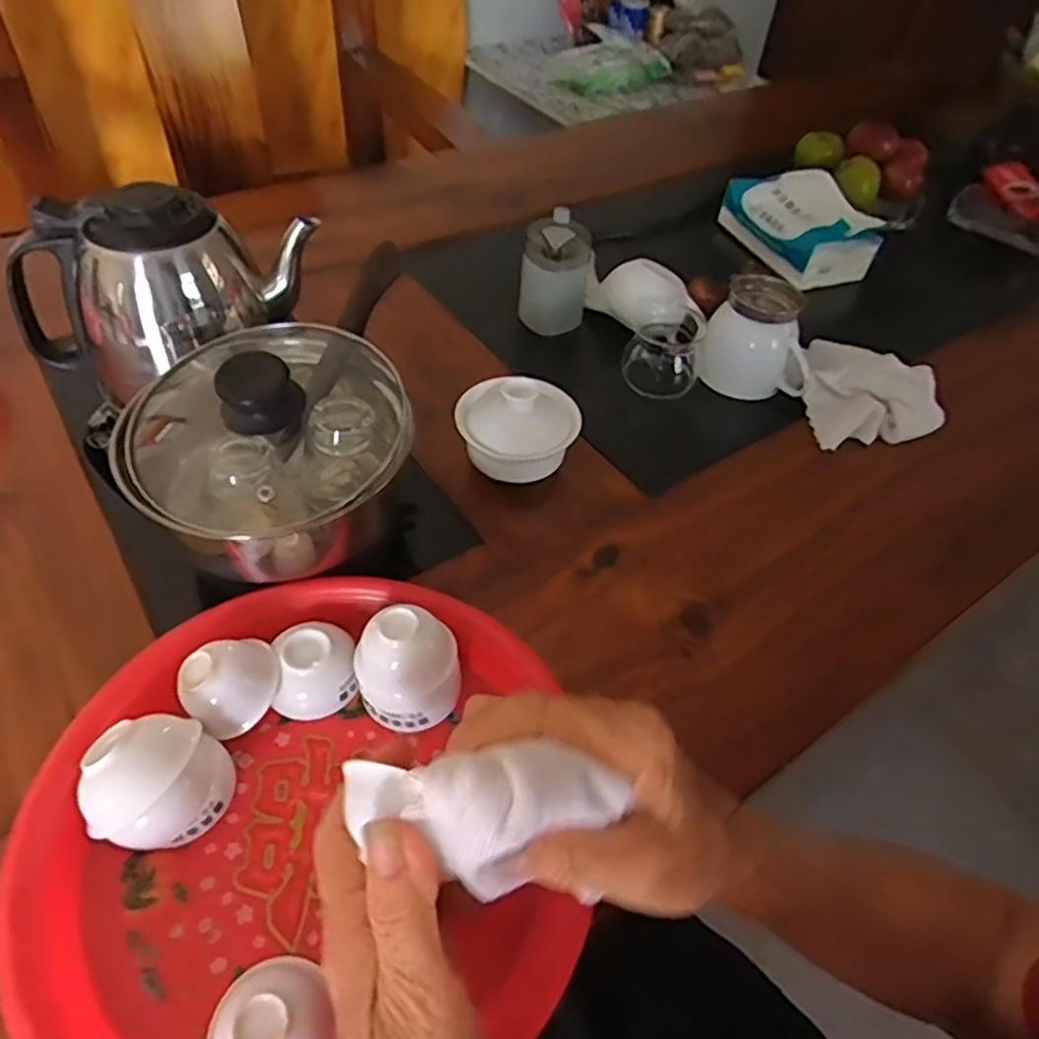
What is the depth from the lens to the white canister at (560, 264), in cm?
62.5
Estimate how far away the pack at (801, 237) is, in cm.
75.6
